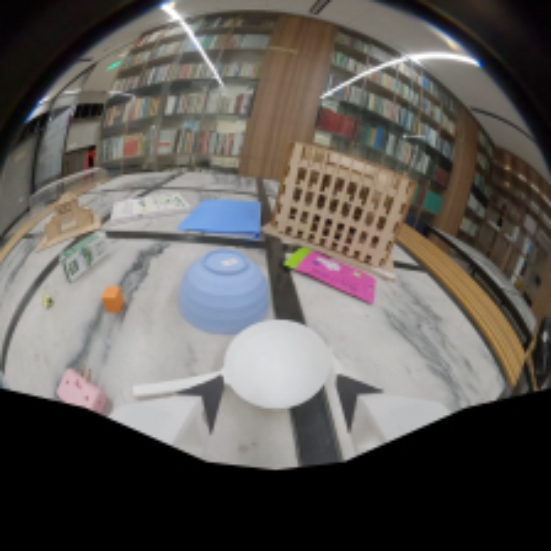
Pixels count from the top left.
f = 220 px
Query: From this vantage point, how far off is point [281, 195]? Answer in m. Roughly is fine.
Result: Estimated at 0.57 metres.
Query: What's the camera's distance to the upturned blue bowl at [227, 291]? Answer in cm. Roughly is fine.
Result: 27 centimetres, roughly.
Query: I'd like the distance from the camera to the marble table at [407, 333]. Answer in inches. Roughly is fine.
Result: Maybe 14 inches.
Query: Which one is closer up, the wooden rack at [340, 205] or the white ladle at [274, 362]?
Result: the white ladle
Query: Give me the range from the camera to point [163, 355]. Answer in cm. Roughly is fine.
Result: It's 23 centimetres away.
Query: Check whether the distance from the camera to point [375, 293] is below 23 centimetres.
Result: No
